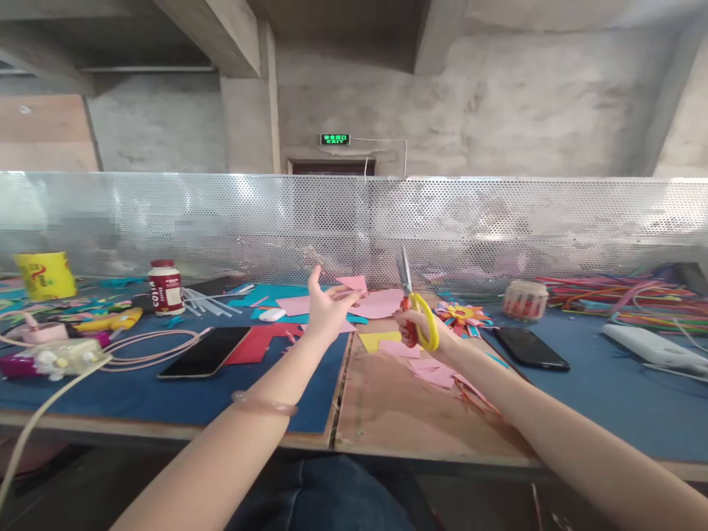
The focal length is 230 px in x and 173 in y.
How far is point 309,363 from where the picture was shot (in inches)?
11.25

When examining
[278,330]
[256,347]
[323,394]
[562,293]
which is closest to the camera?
[323,394]

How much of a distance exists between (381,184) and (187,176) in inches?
33.09

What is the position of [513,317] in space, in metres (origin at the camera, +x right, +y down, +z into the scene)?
(0.403, 0.174, 0.583)

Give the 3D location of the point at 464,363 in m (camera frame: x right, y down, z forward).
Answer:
(0.138, 0.161, 0.287)

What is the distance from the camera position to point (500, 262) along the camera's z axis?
2.632ft

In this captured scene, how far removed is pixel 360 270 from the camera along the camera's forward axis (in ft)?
2.700

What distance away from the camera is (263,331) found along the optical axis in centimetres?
47.1

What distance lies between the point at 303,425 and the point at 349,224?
672 millimetres

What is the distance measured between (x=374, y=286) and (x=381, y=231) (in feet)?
0.839

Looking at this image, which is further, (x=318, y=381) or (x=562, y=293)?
(x=562, y=293)

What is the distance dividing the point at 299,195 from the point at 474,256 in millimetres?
682

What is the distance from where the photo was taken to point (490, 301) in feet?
2.368

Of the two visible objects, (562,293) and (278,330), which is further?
(562,293)

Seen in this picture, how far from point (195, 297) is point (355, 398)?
0.612 metres

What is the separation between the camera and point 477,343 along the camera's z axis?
459 mm

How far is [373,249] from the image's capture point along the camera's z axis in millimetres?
785

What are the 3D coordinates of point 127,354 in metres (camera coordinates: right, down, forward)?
(-0.375, 0.195, 0.388)

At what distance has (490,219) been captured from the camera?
0.729 m

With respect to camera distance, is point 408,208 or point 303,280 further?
point 303,280

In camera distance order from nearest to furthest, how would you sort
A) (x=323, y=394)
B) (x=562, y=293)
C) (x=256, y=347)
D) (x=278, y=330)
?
(x=323, y=394) → (x=256, y=347) → (x=278, y=330) → (x=562, y=293)

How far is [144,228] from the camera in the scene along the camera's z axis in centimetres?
107.5

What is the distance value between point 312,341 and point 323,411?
10.2cm
